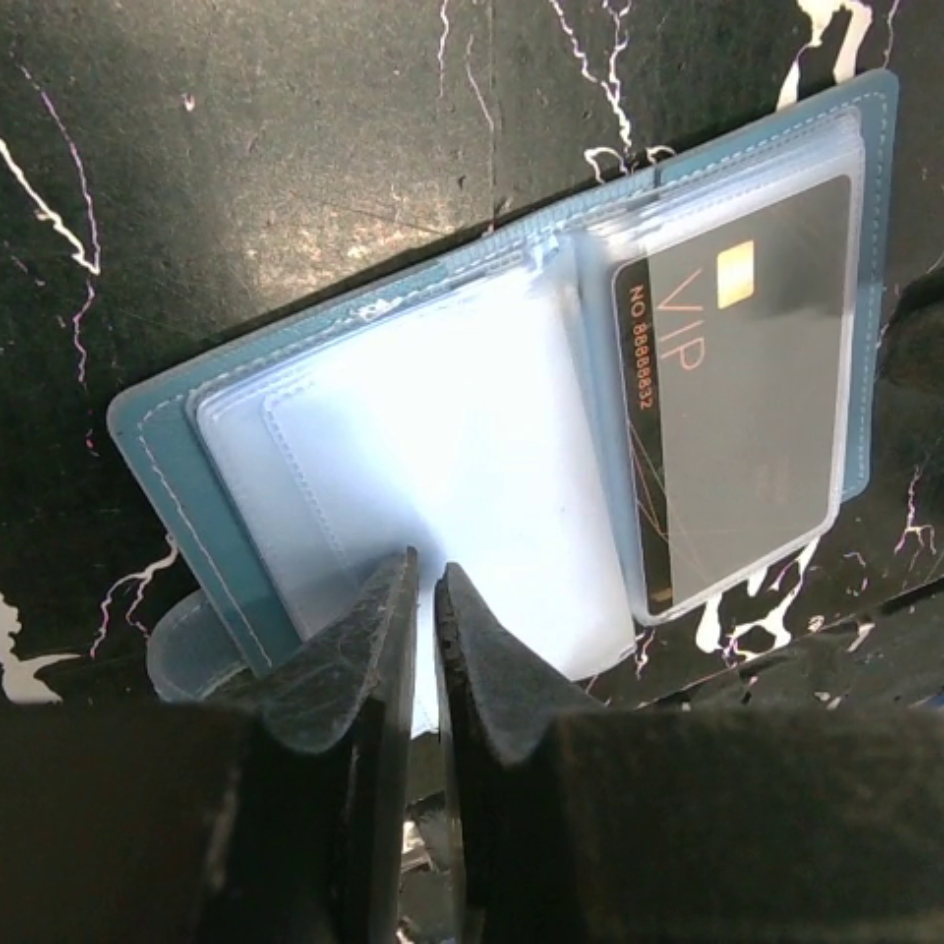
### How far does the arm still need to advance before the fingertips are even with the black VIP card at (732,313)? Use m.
about 0.039 meters

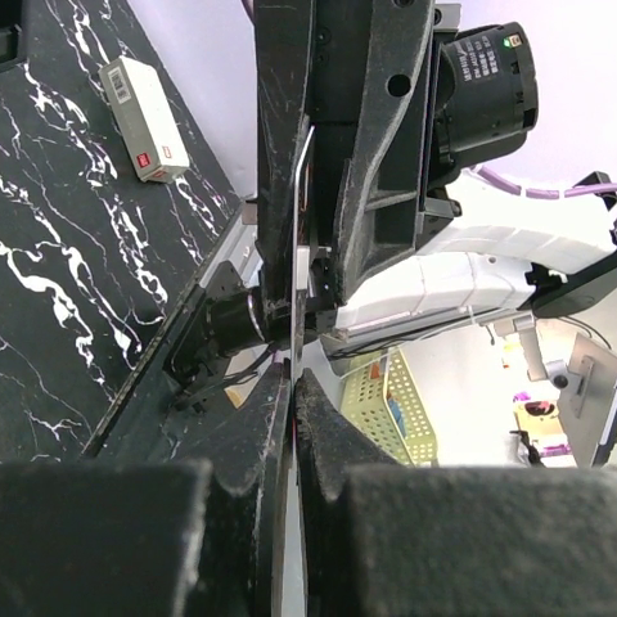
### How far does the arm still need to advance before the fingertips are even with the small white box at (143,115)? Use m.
about 0.380 meters

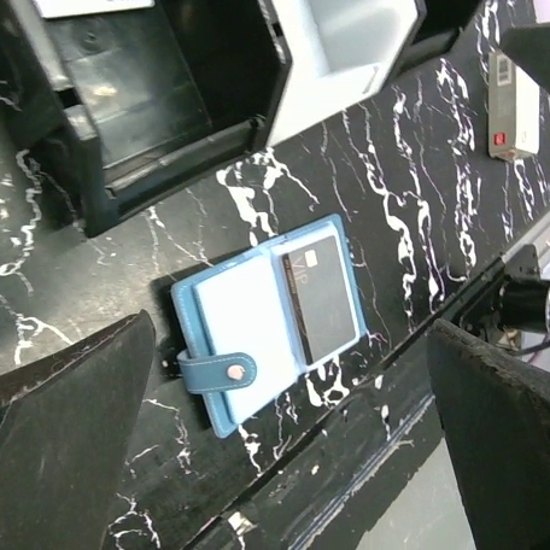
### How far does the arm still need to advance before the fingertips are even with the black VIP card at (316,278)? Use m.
about 0.133 meters

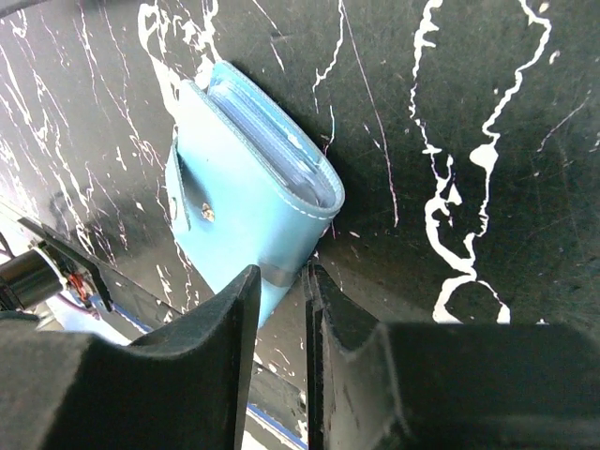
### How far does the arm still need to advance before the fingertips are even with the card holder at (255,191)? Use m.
about 0.012 meters

